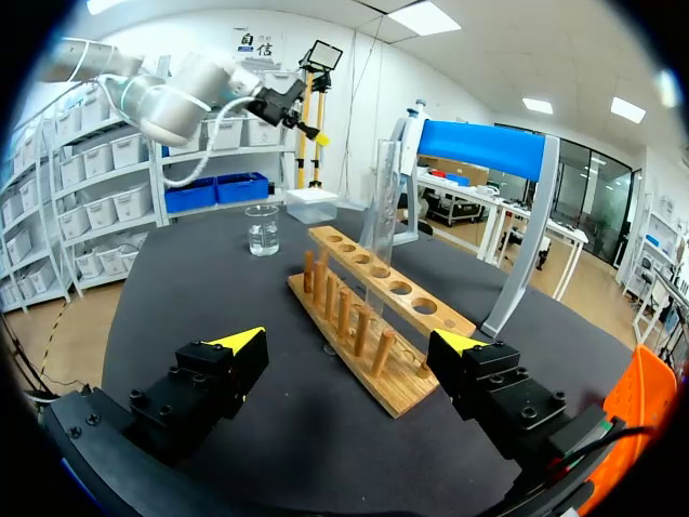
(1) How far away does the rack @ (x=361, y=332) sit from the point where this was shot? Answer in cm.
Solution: Estimated at 20.0 centimetres.
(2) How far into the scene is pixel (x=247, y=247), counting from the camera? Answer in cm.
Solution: Its depth is about 44.3 centimetres.
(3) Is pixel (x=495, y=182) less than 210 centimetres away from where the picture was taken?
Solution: no
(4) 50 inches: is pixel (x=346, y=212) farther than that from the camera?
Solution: no
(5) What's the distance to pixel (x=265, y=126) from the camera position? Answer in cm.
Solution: Roughly 143.3 centimetres.
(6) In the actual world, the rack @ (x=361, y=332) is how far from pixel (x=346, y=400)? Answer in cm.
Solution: It's about 6.8 centimetres.
